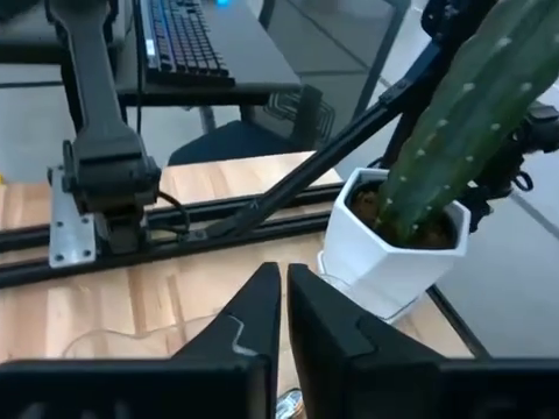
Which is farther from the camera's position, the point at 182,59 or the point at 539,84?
the point at 182,59

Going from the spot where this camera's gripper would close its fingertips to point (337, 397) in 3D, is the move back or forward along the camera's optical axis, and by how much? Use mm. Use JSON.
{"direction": "back", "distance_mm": 46}

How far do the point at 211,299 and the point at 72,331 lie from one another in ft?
0.49

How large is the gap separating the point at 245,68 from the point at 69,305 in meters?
0.53

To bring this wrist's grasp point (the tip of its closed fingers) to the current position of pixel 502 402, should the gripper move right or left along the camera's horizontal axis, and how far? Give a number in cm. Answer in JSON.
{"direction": "right", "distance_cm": 2.0}

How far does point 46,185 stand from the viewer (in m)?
0.51

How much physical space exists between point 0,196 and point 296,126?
1.02 metres

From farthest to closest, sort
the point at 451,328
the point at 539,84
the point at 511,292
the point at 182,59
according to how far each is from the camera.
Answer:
the point at 511,292, the point at 182,59, the point at 451,328, the point at 539,84

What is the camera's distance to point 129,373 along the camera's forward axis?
0.110 feet

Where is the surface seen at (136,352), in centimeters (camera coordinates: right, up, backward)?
(-14.7, -14.7, -37.4)

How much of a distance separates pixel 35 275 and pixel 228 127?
104.0cm

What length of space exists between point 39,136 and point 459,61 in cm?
208.0

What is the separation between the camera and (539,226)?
2.07m

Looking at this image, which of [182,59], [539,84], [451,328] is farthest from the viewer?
[182,59]

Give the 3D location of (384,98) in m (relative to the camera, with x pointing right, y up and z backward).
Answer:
(0.118, 0.125, -0.436)

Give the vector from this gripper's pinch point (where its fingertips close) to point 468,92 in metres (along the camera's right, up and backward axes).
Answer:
(0.141, 0.108, -0.186)

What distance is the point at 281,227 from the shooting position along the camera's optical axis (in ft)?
1.71

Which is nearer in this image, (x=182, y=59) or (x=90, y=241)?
(x=90, y=241)

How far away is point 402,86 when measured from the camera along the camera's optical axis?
0.43 metres

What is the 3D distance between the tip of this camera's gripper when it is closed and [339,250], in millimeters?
307

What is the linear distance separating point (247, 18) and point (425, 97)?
64.3 cm

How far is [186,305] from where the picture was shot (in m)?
0.42

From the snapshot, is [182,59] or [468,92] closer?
[468,92]

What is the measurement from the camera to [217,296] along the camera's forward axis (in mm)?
440

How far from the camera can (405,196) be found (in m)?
0.37

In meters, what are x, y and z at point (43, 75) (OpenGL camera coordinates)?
(-1.498, 0.855, -2.270)

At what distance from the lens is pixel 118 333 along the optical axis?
0.38 meters
